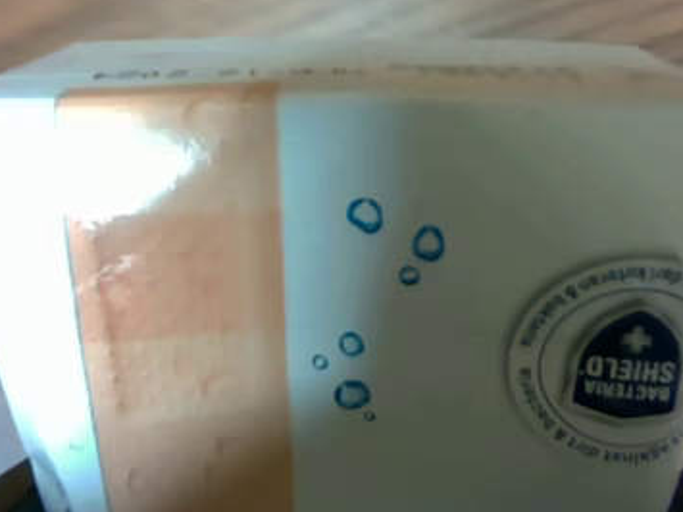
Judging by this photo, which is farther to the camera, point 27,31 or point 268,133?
point 27,31

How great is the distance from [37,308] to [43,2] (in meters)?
0.230

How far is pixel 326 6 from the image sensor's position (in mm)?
236

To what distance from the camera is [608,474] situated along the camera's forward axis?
2.62 inches

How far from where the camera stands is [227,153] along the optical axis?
0.179 feet

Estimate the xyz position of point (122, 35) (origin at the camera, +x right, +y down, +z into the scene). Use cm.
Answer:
(-8.7, -8.8, 24.4)

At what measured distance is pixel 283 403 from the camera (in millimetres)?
65

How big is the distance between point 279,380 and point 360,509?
1.9 cm

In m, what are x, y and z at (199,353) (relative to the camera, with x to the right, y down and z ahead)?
(-0.014, 0.010, 0.063)

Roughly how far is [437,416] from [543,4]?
0.209m

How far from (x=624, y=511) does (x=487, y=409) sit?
0.066 ft

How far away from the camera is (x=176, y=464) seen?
0.224 ft

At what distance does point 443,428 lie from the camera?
66 mm

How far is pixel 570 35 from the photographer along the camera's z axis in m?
0.231

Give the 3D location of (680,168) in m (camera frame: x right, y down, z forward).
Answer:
(0.030, -0.008, 0.054)

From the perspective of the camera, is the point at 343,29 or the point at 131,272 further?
the point at 343,29

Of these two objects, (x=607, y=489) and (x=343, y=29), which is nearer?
(x=607, y=489)

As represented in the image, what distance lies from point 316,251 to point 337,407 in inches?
0.69

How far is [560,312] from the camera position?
5.9cm

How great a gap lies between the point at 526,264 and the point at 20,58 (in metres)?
0.255

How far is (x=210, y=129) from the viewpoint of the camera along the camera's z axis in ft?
0.176
